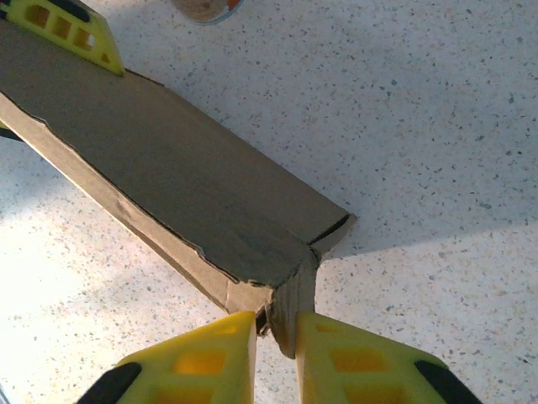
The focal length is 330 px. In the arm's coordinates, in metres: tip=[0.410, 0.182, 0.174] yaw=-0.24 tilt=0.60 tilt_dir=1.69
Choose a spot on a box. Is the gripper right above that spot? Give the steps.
Box: at (244, 229)
Going straight down, the gripper lands at: (275, 327)
Error right in the image: about -0.012 m
Error up in the image: about 0.029 m
Image right, in the arm's axes = (cos(yaw), sin(yaw)) = (cos(-0.24), sin(-0.24)) = (0.971, -0.238)
Image up, in the arm's axes = (-sin(yaw), cos(yaw)) = (0.238, 0.971)
Move = error right * image right + error up * image up = -0.012 * (0.971, -0.238) + 0.029 * (0.238, 0.971) = (-0.005, 0.031) m
New position = tip + move = (0.410, 0.182) + (-0.005, 0.031) = (0.405, 0.213) m
Distance to move = sqrt((-0.005)^2 + 0.031^2) = 0.031 m
Lined up (within 0.02 m)? 0.031 >= 0.02, so no
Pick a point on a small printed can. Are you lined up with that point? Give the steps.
Small printed can: at (204, 16)
Going straight down, the gripper lands at: (275, 327)
Error right in the image: about -0.092 m
Error up in the image: about 0.212 m
Image right, in the arm's axes = (cos(yaw), sin(yaw)) = (cos(-0.24), sin(-0.24)) = (0.971, -0.238)
Image up, in the arm's axes = (-sin(yaw), cos(yaw)) = (0.238, 0.971)
Move = error right * image right + error up * image up = -0.092 * (0.971, -0.238) + 0.212 * (0.238, 0.971) = (-0.039, 0.228) m
New position = tip + move = (0.410, 0.182) + (-0.039, 0.228) = (0.371, 0.410) m
Distance to move = sqrt((-0.039)^2 + 0.228^2) = 0.231 m
Lined up (within 0.02 m)? 0.231 >= 0.02, so no
